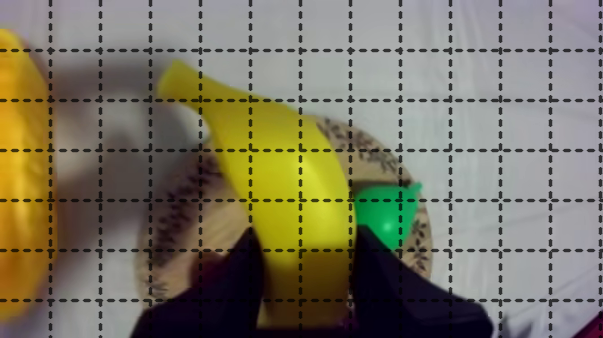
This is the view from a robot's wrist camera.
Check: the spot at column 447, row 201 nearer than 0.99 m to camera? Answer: yes
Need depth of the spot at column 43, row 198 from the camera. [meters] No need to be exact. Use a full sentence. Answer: The spot at column 43, row 198 is at a depth of 0.20 m.
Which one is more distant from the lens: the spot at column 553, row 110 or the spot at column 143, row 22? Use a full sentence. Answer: Between the spot at column 553, row 110 and the spot at column 143, row 22, the more distant from the lens is the spot at column 553, row 110.
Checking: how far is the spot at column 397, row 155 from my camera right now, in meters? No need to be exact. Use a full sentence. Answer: Measured from the camera, the spot at column 397, row 155 is 0.39 m away.
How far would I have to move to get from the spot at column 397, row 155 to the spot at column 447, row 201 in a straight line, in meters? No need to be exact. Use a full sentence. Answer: The straight-line distance between the spot at column 397, row 155 and the spot at column 447, row 201 is 0.10 m.
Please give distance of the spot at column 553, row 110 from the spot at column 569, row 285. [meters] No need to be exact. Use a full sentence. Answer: distance from the spot at column 553, row 110 to the spot at column 569, row 285 is roughly 0.37 m
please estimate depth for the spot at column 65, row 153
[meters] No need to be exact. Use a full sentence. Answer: The distance between the camera and the spot at column 65, row 153 comes out to 0.28 m.
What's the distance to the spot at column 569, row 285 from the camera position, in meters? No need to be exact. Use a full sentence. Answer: The spot at column 569, row 285 sits 0.53 m from the camera.
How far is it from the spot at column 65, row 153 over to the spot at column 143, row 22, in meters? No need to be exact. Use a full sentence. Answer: The 3D distance between the spot at column 65, row 153 and the spot at column 143, row 22 comes to 0.15 m.
